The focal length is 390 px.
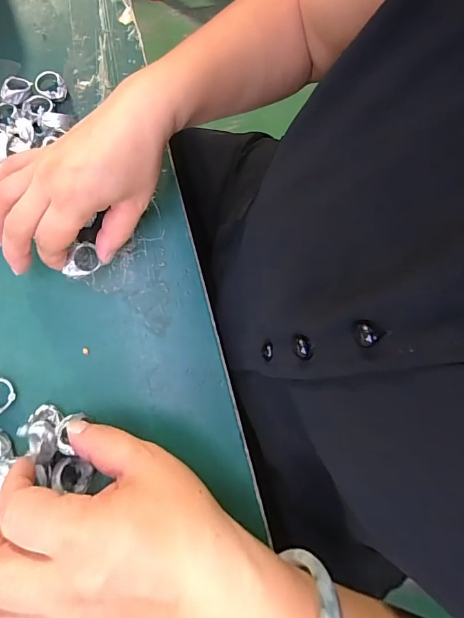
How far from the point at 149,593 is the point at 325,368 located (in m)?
0.13

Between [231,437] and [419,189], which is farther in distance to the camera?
[231,437]

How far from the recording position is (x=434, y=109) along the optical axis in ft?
0.53

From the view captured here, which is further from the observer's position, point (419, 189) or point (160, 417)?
point (160, 417)

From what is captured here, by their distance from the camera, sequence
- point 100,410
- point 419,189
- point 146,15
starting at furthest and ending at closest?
point 146,15, point 100,410, point 419,189

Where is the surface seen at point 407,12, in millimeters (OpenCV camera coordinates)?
(78, -132, 156)

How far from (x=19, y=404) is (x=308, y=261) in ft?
0.73

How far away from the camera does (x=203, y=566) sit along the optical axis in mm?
227

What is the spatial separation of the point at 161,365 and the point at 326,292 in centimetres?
14.4

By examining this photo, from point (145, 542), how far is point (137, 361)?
4.32 inches

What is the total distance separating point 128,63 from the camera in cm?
29.6

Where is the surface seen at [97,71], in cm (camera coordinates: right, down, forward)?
(-11.8, -21.1, 29.1)

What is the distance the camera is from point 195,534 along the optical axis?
0.23 meters

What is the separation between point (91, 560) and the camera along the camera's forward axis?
20.9 cm

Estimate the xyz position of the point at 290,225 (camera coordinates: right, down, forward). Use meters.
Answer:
(0.032, -0.051, 0.225)

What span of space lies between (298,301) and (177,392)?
12.4 cm

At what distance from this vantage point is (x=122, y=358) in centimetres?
29.9

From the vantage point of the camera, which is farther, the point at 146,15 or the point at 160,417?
the point at 146,15

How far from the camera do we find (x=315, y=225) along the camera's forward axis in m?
0.21

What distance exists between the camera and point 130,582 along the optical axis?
0.22 meters

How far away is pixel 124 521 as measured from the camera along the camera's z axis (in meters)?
0.22

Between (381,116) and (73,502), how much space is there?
235mm

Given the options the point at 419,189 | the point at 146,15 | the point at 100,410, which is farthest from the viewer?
the point at 146,15
